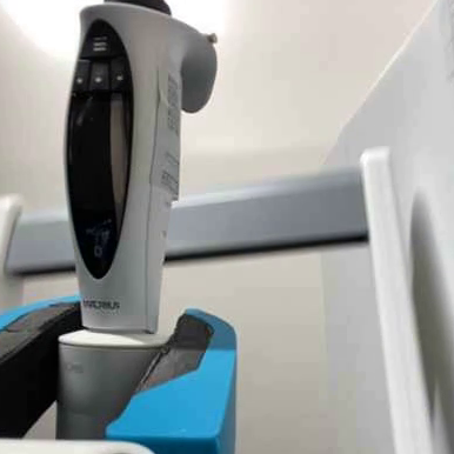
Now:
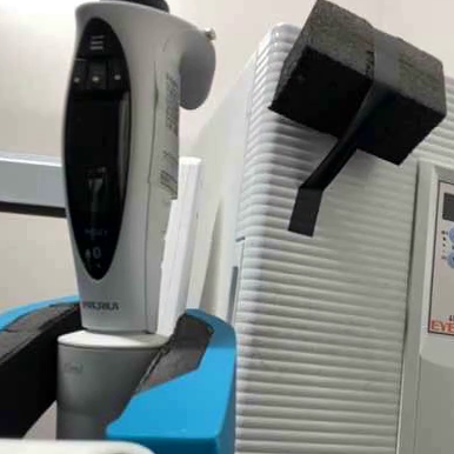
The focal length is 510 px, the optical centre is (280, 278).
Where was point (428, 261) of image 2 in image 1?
out of view
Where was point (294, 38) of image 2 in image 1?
out of view
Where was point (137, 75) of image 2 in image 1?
moved
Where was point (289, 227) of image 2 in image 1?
out of view
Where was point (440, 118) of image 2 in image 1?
out of view
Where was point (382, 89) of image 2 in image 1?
out of view
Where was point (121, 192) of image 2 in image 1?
moved
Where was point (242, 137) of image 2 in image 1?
[450, 105]
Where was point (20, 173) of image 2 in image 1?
[184, 215]
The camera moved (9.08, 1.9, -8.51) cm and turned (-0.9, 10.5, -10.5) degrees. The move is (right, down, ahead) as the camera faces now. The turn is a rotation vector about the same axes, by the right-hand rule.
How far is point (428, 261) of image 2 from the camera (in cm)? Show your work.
In image 1: out of view, so can't triangulate
Depth by eye ≈ 39.1 cm
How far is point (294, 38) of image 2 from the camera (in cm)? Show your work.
In image 1: out of view, so can't triangulate
Depth by eye ≈ 36.9 cm
